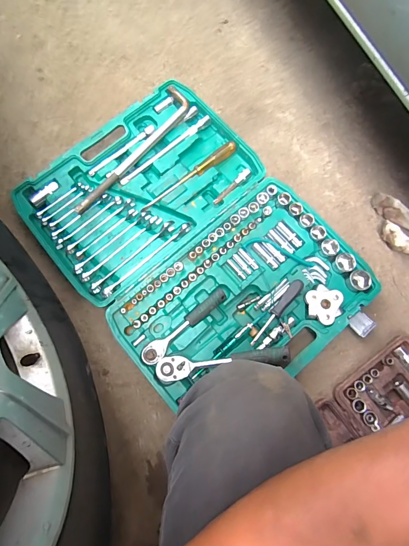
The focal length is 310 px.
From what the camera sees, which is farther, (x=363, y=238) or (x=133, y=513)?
(x=363, y=238)

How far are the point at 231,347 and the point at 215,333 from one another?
0.041 meters

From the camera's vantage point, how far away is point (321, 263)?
2.029ft

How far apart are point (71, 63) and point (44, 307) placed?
0.630 metres

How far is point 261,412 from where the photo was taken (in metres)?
0.282

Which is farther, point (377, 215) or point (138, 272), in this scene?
point (377, 215)

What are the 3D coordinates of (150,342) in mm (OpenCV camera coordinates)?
(-101, 132, 583)

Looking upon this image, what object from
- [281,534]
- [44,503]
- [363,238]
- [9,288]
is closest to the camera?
[281,534]

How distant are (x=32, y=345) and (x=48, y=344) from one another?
2.4cm

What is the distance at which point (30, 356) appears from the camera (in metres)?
0.486

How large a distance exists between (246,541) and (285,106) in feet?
2.660

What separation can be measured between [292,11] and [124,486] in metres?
1.185

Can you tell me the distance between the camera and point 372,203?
0.676 meters

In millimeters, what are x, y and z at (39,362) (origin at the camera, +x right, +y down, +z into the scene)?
(-264, 143, 494)

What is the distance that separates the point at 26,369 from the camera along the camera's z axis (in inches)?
19.02

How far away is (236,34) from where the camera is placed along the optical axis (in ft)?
2.589

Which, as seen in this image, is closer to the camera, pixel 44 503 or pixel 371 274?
pixel 44 503

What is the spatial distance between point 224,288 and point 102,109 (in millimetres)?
536

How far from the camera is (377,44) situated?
44.5cm

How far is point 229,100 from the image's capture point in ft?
2.447

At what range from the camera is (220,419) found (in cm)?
28.6

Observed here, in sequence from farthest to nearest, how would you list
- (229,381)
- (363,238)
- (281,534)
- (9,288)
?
(363,238) > (9,288) > (229,381) > (281,534)

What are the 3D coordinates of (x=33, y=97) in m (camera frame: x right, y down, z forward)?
(-0.414, -0.423, 0.744)
